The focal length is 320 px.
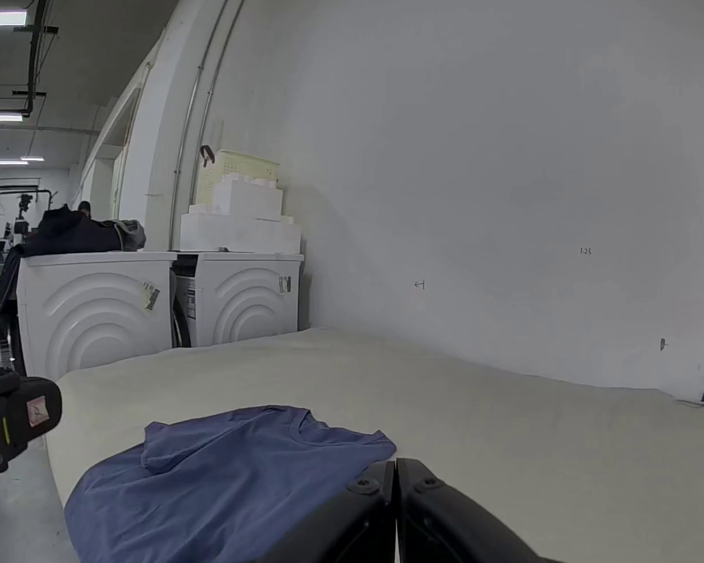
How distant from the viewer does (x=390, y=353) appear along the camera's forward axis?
112.9 centimetres

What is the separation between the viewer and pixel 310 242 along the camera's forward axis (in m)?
1.72

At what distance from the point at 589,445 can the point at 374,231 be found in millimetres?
1200

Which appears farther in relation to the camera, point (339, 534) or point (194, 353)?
point (194, 353)

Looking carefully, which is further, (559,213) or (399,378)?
(559,213)

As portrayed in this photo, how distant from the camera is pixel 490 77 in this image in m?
1.12

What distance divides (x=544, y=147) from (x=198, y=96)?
6.713 ft

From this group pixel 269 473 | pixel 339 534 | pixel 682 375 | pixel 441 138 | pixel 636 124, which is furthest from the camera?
pixel 441 138

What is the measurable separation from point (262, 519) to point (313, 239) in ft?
4.86

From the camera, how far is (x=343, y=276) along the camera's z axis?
157.8 centimetres

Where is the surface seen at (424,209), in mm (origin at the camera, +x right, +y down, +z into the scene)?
(294, -306, 1313)

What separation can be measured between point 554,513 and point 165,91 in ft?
8.28

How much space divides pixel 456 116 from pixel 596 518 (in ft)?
4.62

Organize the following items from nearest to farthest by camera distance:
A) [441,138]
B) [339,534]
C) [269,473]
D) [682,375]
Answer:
[339,534] < [269,473] < [682,375] < [441,138]

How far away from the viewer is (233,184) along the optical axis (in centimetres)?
128.4

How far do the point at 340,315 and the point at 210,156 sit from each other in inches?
40.94

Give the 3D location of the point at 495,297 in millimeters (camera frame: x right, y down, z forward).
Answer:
(535, 52, 1125)

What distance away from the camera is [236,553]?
0.26m

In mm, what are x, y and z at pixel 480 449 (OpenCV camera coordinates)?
(229, 305, 502)

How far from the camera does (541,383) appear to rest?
2.785 ft

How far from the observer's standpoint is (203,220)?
1.18 m

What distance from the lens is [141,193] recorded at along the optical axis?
1.67m
